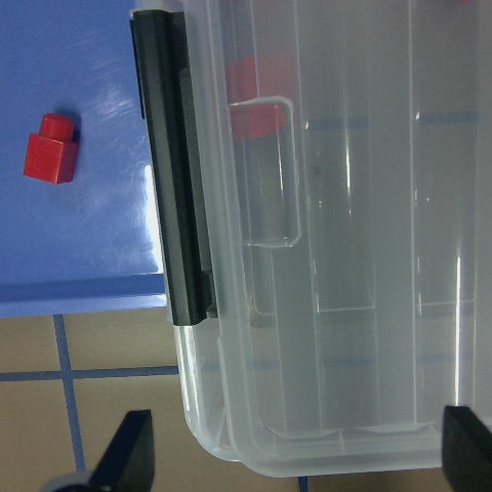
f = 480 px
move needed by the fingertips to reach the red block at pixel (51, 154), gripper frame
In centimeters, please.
19.2 centimetres left, 10.9 centimetres up and 26.0 centimetres forward to get there.
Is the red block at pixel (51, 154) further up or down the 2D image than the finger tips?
In the 2D image, the red block at pixel (51, 154) appears further up.
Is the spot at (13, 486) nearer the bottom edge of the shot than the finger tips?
Yes.
